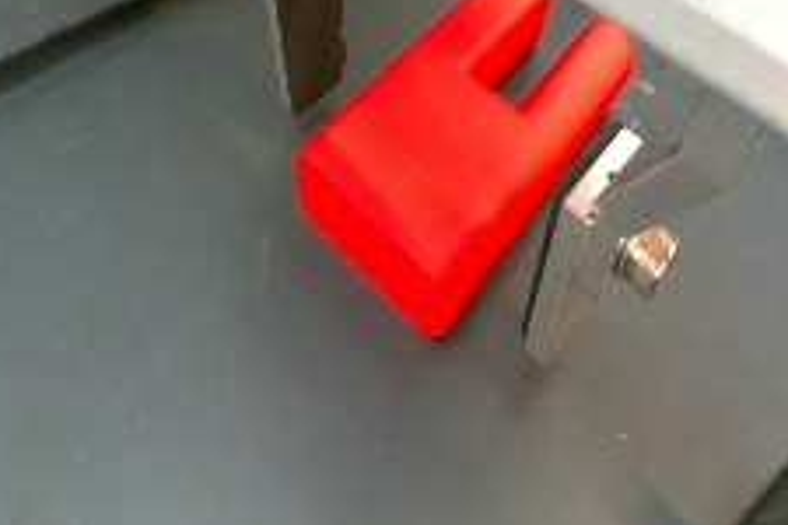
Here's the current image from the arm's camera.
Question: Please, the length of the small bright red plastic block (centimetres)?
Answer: approximately 10.2 cm

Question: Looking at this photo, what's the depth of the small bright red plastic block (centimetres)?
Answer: approximately 14.0 cm

